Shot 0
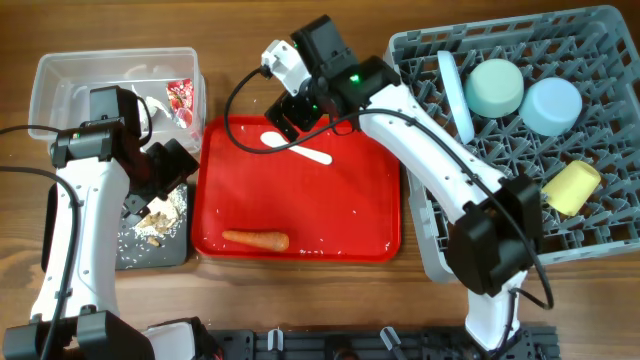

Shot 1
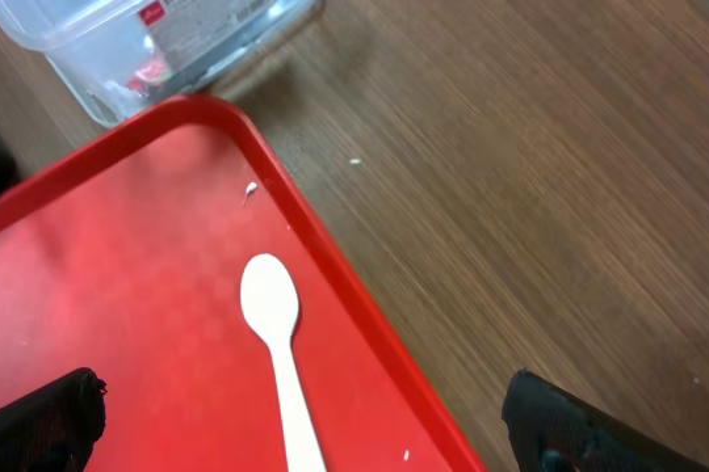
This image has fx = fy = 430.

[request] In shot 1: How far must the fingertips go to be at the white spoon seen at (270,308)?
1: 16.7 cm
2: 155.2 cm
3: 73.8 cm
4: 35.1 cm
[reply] 1
